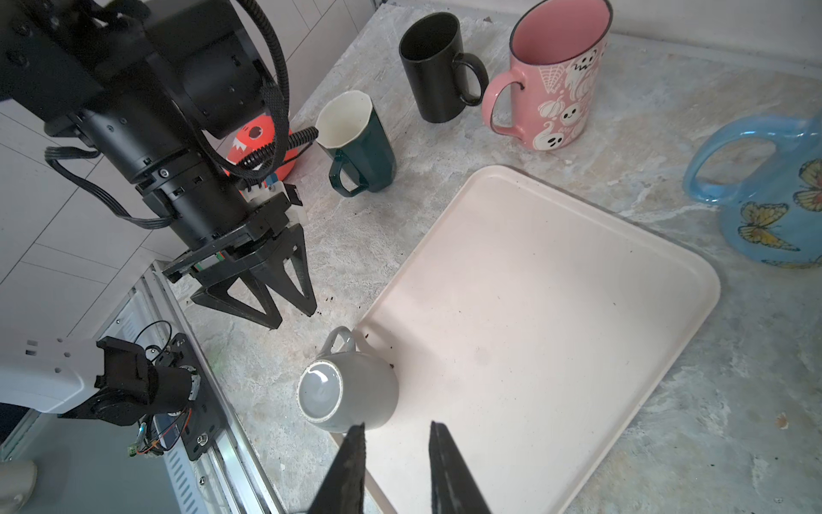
<question>Of the dark green mug at x=352, y=140 and the black mug at x=435, y=61, which is farther away from the fingertips on the gripper? Answer in JSON.</question>
<answer>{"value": "black mug"}</answer>
<question>Is the handle at x=709, y=191 over to the left of my hand? Answer in JSON.</question>
<answer>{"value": false}</answer>
<question>From what you can see on screen, is the handle at x=709, y=191 up or down from the black mug at x=435, y=61? Answer in JSON.</question>
<answer>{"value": "down"}</answer>
